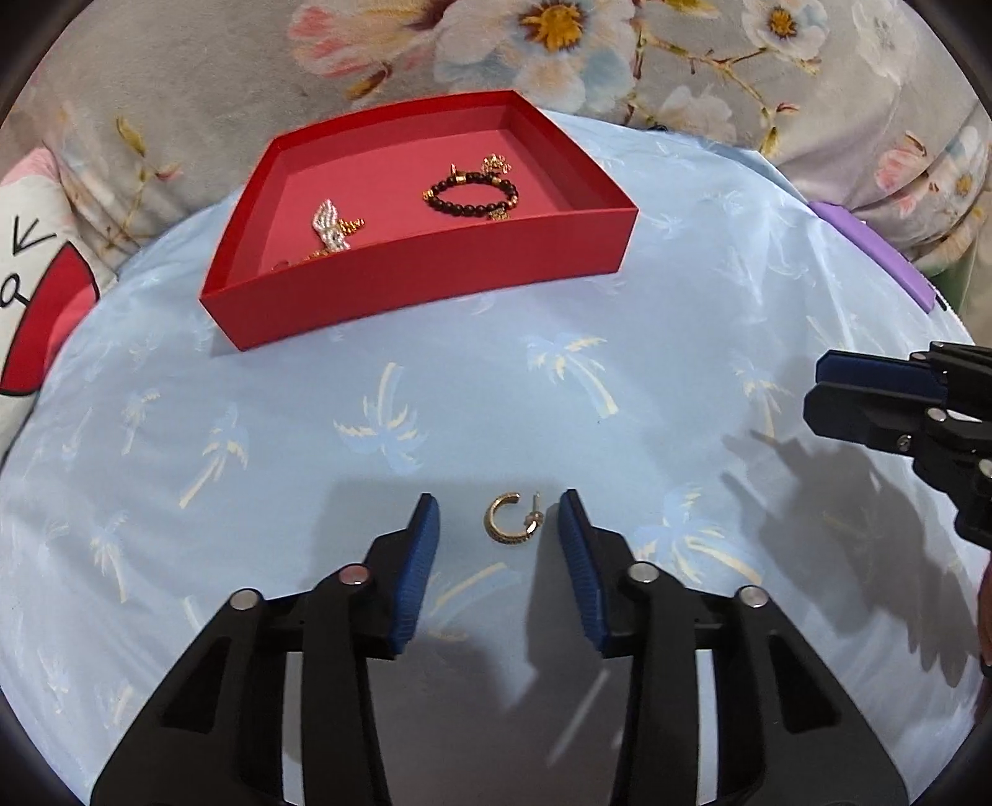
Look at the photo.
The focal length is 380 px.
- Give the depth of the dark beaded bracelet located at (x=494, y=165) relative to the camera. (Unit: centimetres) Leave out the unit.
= 28.1
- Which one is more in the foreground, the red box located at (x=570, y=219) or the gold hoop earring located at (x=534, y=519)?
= gold hoop earring
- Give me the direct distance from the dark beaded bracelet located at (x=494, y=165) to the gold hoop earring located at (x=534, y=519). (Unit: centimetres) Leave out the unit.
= 28.8
